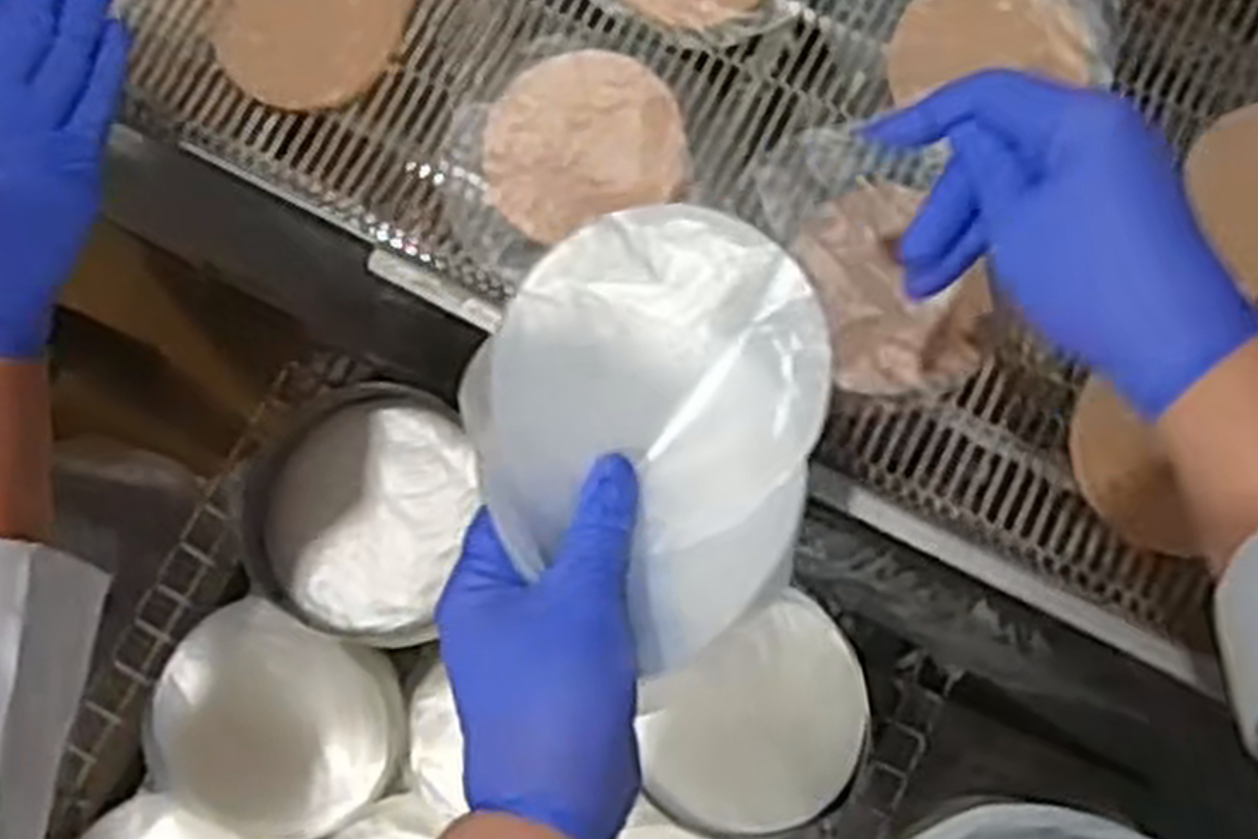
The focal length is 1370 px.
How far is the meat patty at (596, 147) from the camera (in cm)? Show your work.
Edge pixels: (479, 147), (689, 147)
Real size ≈ 8.9 cm
Size in pixels = 689 - 479 = 210 px
Depth = focal length * real size / size in pixels = 1370 * 8.9 / 210 = 58.1 cm
